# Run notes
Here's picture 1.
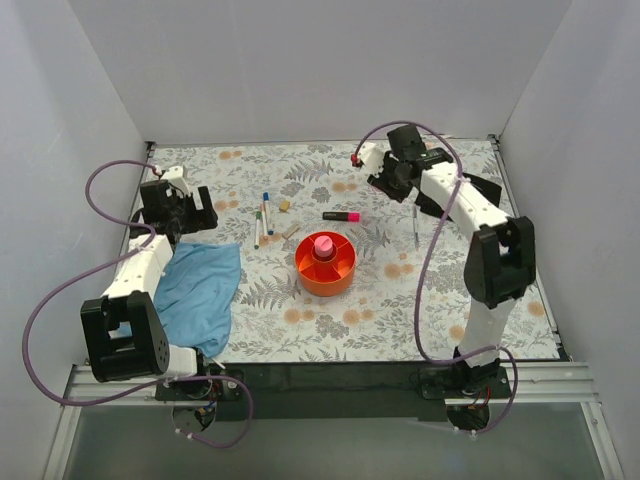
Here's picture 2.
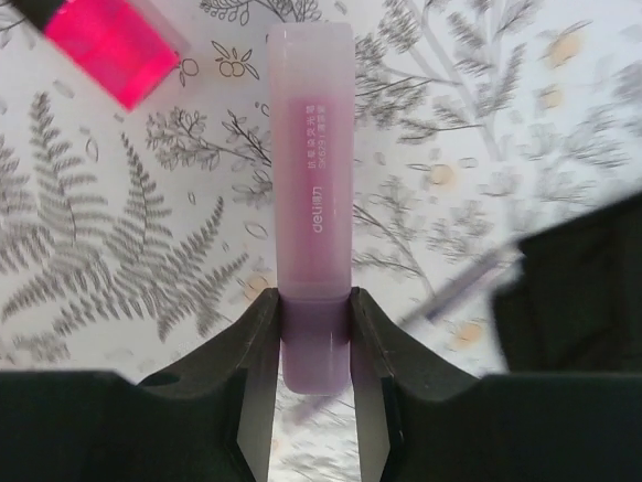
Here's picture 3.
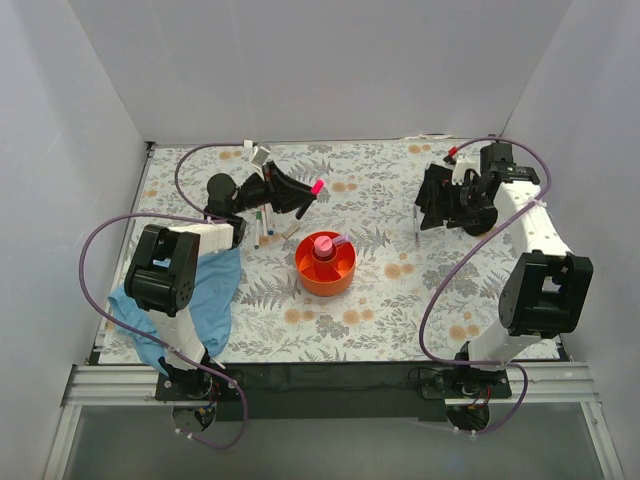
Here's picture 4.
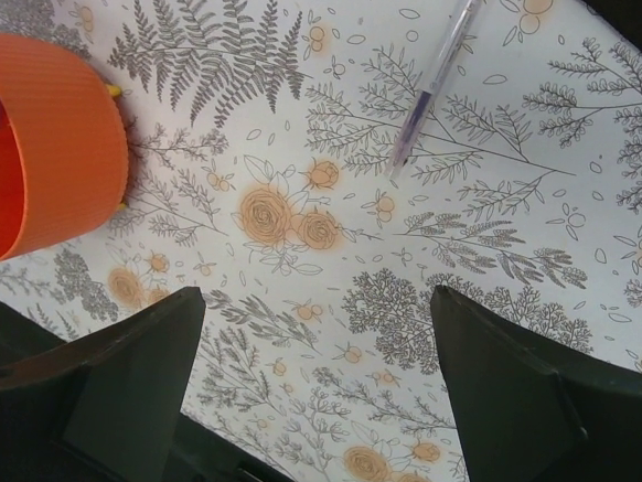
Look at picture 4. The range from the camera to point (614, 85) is 20.8 cm.
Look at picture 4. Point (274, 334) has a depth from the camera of 34.4 cm.
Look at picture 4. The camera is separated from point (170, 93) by 30.5 cm.
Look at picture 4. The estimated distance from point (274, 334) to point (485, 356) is 25.8 cm.
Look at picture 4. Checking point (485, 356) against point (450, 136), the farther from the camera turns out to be point (450, 136).
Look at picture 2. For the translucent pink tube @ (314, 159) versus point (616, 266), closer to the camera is the translucent pink tube @ (314, 159).
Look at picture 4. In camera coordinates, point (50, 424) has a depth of 6.6 cm.
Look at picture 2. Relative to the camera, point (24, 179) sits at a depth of 16.2 cm.
